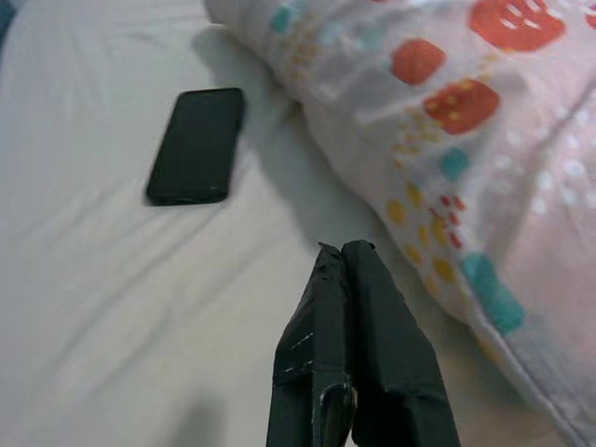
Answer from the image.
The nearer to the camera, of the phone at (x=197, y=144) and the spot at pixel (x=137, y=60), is the phone at (x=197, y=144).
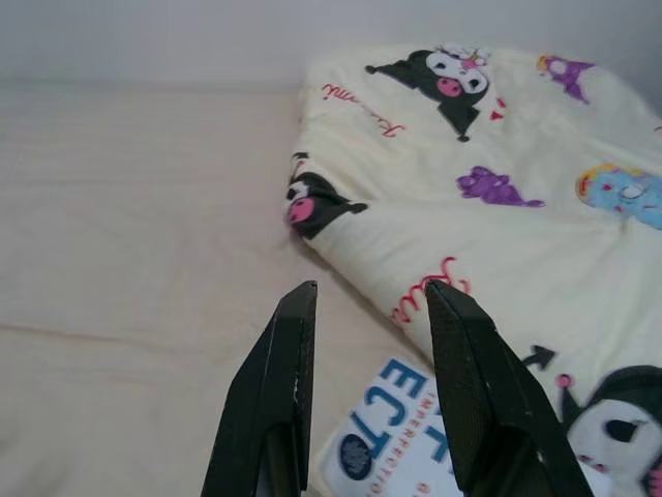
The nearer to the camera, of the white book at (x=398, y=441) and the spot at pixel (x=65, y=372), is the white book at (x=398, y=441).
